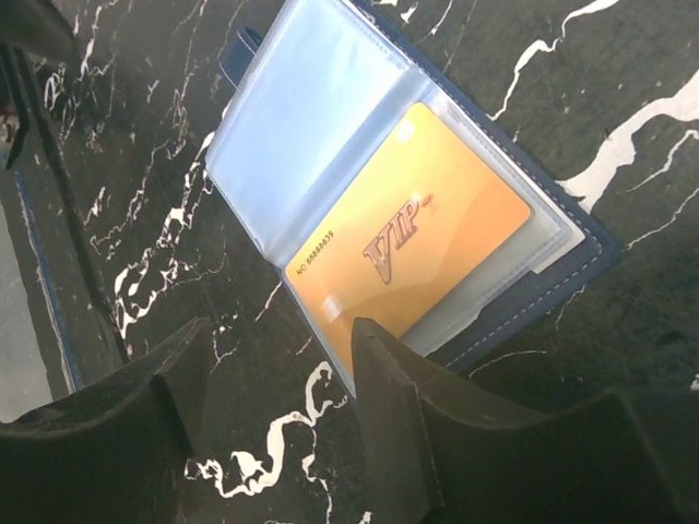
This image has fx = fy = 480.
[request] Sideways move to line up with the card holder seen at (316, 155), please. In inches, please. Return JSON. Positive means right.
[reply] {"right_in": 0.5}
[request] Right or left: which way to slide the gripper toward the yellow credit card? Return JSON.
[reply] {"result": "right"}
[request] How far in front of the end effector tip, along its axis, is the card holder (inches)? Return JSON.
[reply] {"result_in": 2.6}
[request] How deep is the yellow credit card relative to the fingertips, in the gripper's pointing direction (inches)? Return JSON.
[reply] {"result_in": 1.2}
